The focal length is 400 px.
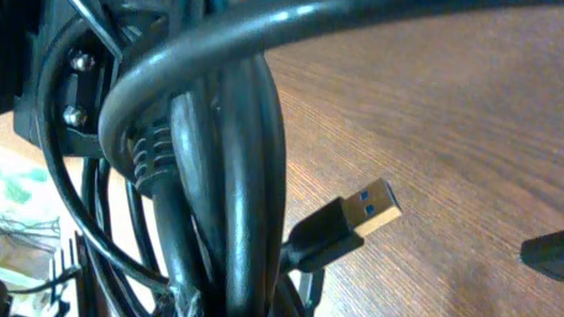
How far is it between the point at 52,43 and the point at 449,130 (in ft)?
0.770

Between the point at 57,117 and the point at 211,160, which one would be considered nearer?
the point at 211,160

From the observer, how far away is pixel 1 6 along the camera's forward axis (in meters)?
0.106

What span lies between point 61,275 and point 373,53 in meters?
0.430

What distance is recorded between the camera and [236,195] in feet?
0.225

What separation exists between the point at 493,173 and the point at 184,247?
0.214m

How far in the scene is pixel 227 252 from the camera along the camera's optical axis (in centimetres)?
7.0

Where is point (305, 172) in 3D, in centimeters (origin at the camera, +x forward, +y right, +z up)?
(33.3, 1.8, -1.1)

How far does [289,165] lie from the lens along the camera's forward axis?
34.9cm

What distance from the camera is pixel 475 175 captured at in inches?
9.61

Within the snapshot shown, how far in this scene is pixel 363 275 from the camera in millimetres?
258

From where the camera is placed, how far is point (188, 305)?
0.070 m

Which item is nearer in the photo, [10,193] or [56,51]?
[56,51]

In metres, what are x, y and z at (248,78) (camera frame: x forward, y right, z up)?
(0.069, -0.006, 0.014)

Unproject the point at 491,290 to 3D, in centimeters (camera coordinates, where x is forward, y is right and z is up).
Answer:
(21.1, 10.2, -6.5)

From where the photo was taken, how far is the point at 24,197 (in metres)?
2.002

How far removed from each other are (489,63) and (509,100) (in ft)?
0.112

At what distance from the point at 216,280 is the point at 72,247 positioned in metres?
0.514

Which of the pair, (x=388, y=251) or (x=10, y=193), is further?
(x=10, y=193)

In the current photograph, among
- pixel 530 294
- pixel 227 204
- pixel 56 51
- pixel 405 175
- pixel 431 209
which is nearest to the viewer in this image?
pixel 227 204

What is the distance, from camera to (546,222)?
0.211 metres

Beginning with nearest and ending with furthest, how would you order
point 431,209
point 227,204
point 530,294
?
point 227,204 < point 530,294 < point 431,209

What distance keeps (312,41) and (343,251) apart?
0.327 meters
